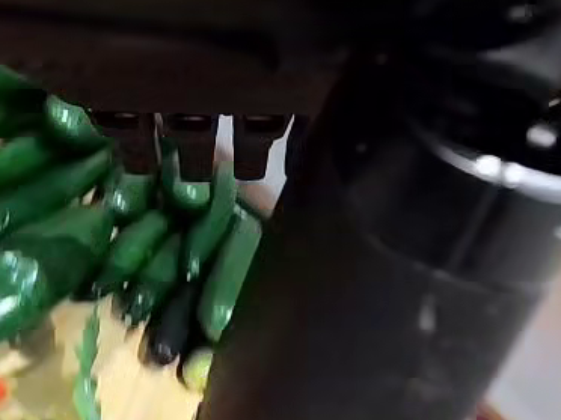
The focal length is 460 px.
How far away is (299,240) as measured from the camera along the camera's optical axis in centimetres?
6.3

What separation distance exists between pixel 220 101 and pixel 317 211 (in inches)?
1.31

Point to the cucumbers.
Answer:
(17, 255)

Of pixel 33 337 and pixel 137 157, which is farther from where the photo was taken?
pixel 33 337

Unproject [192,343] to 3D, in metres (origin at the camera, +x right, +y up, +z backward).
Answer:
(-0.060, -0.092, -0.302)

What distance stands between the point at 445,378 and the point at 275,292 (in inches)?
1.01

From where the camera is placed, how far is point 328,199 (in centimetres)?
6.0

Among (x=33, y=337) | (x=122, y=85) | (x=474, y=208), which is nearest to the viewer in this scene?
(x=474, y=208)

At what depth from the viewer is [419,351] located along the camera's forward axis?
61 millimetres

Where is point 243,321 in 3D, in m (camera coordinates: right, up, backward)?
(-0.006, -0.019, -0.074)

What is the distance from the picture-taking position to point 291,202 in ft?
0.215

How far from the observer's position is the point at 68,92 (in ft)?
0.259

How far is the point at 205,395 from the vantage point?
8.7cm

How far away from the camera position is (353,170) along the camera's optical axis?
57 millimetres

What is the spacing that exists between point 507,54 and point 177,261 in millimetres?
311

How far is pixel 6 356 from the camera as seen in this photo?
8.04 inches

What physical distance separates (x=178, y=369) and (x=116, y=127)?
22.4 cm

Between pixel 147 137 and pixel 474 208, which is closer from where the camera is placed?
pixel 474 208
